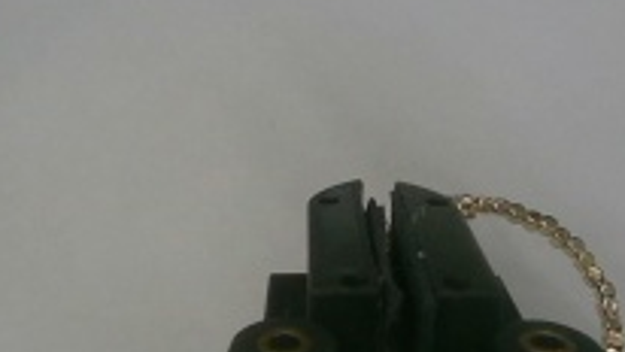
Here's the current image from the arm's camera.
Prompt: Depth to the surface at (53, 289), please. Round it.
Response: 19 centimeters

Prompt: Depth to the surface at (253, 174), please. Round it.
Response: 20 centimeters

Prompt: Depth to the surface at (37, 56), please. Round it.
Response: 23 centimeters

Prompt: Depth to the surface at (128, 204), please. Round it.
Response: 20 centimeters

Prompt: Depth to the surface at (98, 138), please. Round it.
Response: 21 centimeters

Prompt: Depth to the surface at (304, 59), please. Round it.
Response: 23 centimeters

